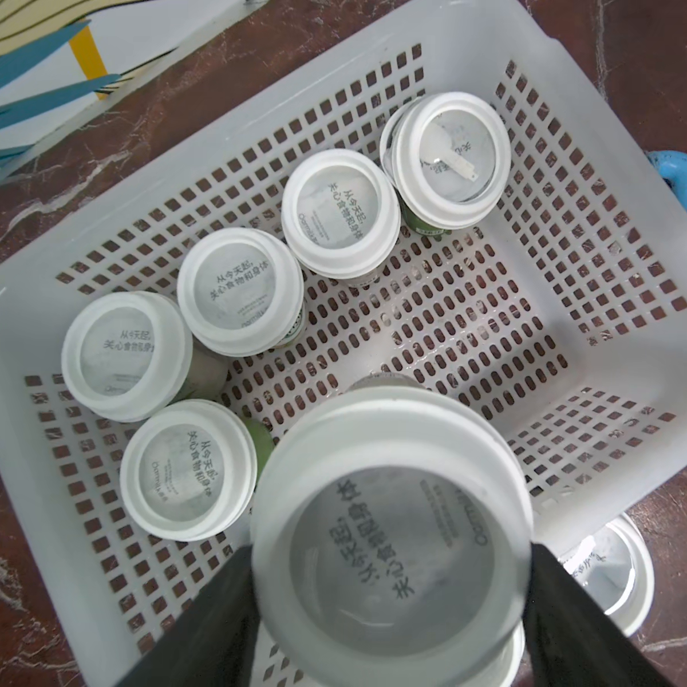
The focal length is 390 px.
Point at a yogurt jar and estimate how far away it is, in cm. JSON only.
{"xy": [135, 366], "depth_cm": 22.4}
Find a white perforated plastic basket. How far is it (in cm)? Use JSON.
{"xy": [567, 316], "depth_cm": 28.1}
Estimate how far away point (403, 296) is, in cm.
29.6
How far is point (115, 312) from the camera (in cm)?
22.2
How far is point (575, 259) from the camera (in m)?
0.254
